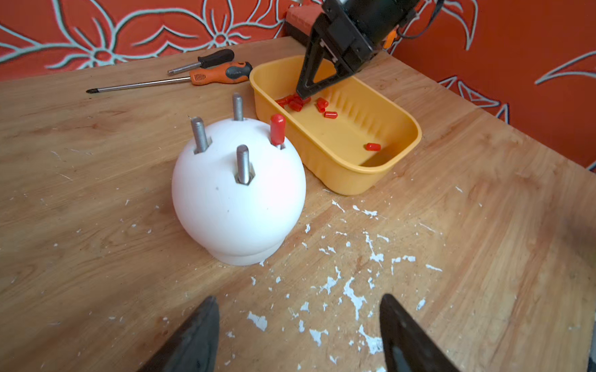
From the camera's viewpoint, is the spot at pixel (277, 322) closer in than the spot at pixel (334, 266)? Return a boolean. true
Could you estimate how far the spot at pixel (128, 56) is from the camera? about 43.1 centimeters
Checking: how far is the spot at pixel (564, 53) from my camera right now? about 45.0 centimeters
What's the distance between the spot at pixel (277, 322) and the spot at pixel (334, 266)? about 7.8 centimeters
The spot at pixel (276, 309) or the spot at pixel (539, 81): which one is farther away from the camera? the spot at pixel (539, 81)
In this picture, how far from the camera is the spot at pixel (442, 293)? about 24.7 centimeters
